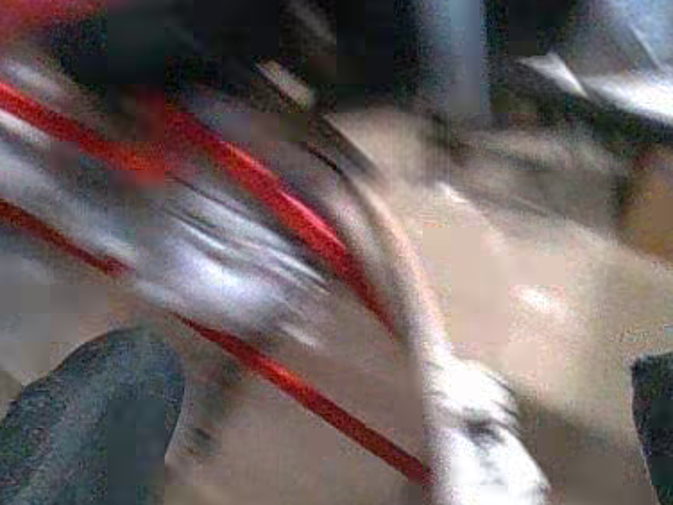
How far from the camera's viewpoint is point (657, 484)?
3.70 inches

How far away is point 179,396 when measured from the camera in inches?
4.18

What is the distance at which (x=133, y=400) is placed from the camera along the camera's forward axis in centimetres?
8.7

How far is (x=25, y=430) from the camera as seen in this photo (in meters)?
0.070

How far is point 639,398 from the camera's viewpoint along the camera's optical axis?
10.0 cm

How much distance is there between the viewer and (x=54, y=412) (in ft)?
0.241

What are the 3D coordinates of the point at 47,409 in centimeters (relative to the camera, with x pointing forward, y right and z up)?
(7.4, -3.0, -1.6)

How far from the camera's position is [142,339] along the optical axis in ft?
0.319

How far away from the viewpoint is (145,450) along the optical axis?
0.091m

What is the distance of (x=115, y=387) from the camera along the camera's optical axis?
8.2 cm
